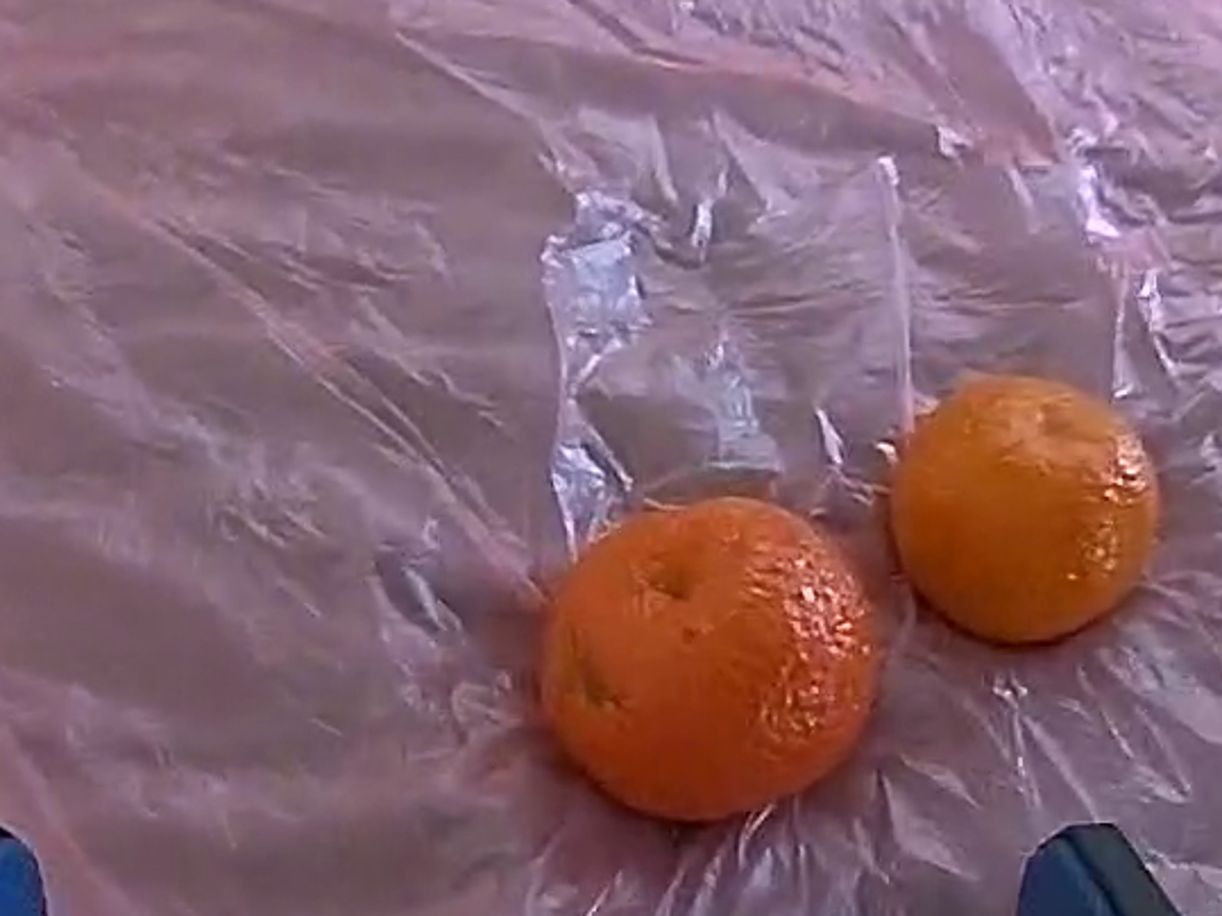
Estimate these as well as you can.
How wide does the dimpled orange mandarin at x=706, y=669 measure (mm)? 48
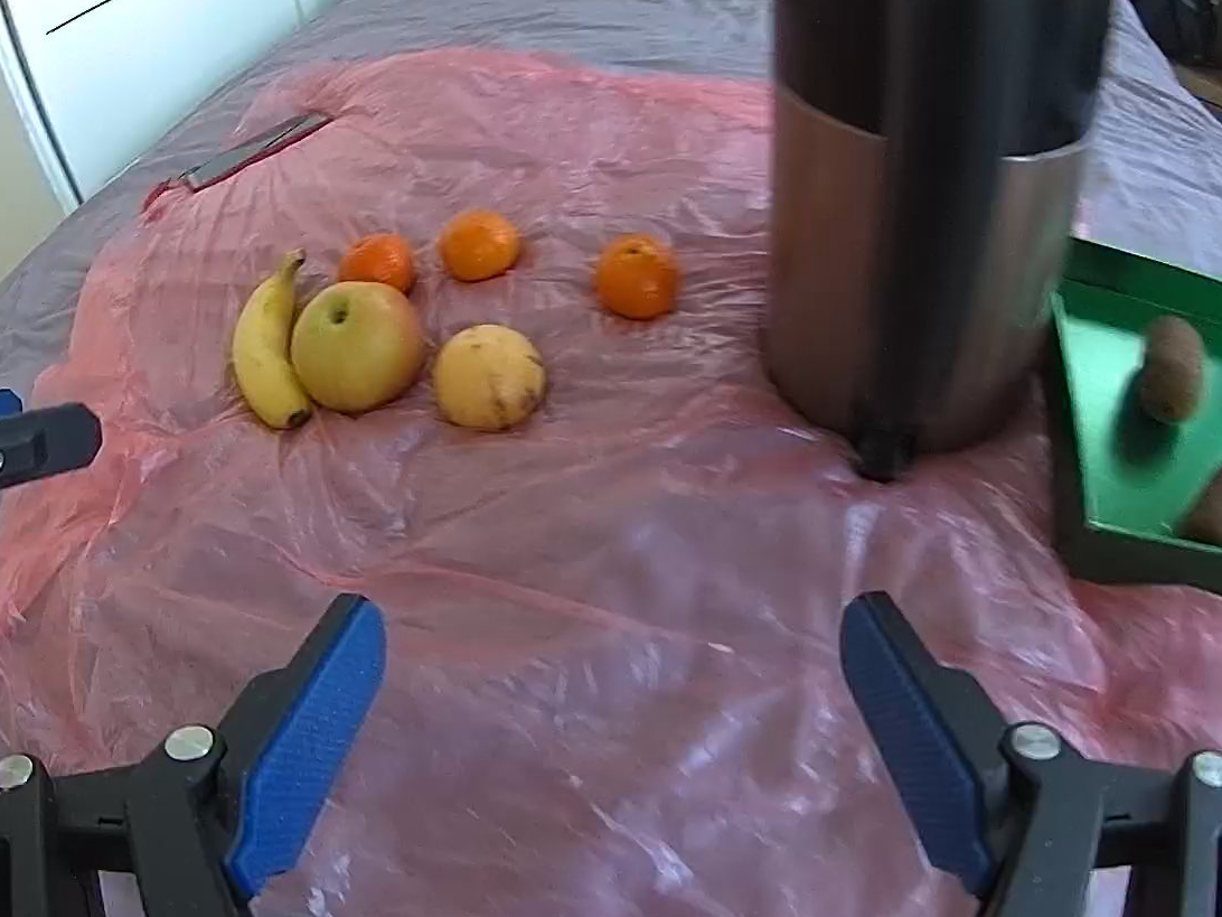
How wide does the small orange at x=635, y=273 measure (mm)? 43
